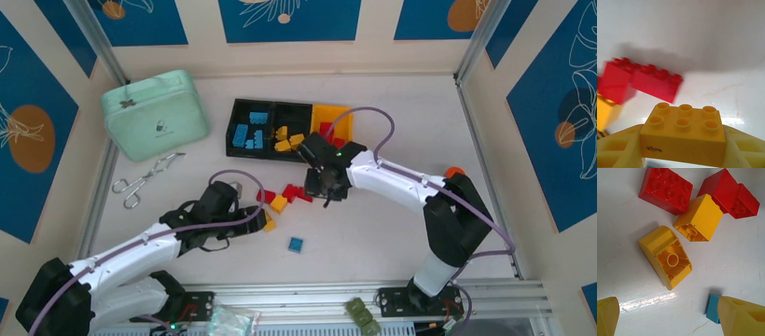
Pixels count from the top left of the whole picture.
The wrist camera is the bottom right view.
How far must I translate sideways so my jaws align with the yellow sloped brick near [665, 258]?

left by 0.2 cm

After going 7 cm forward, am I still short of the yellow sloped brick near [665, 258]?

no

